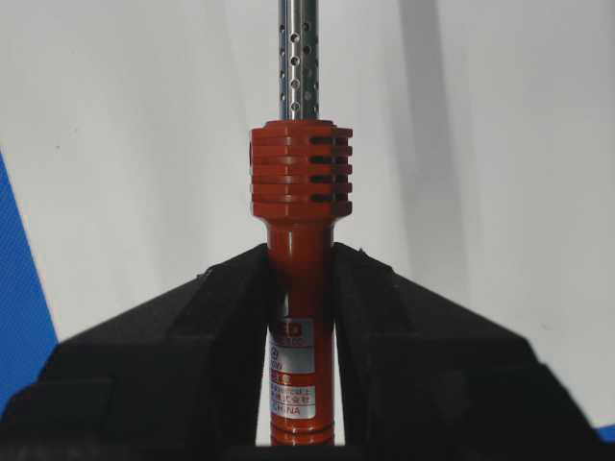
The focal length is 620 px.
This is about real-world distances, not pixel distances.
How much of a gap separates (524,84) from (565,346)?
0.346ft

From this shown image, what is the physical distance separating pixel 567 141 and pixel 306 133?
12.8cm

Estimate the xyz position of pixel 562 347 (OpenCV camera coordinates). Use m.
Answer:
(0.104, 0.043, 0.249)

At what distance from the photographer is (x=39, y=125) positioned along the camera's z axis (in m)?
0.21

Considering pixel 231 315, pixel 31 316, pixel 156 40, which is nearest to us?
pixel 231 315

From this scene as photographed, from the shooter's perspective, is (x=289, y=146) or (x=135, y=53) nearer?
(x=289, y=146)

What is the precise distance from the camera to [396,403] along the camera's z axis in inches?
2.83

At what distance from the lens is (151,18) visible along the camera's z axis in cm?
20.1

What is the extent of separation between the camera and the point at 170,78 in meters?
0.21

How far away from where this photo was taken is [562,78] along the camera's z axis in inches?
8.60

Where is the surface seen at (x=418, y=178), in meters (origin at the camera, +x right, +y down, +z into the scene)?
(0.041, -0.022, 0.224)

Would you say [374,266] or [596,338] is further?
[596,338]

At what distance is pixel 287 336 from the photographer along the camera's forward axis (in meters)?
0.15

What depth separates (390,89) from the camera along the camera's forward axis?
21.4 cm

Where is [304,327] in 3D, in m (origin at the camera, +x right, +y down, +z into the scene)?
(0.000, 0.021, 0.148)

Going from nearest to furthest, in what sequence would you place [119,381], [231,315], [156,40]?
[119,381] → [231,315] → [156,40]

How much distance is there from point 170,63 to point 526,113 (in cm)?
12.4

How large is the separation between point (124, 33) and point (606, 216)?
0.607ft

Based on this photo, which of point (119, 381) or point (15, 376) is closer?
point (119, 381)

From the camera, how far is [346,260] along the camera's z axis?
0.13 m

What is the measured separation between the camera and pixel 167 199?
0.722 ft

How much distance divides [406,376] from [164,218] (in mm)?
161
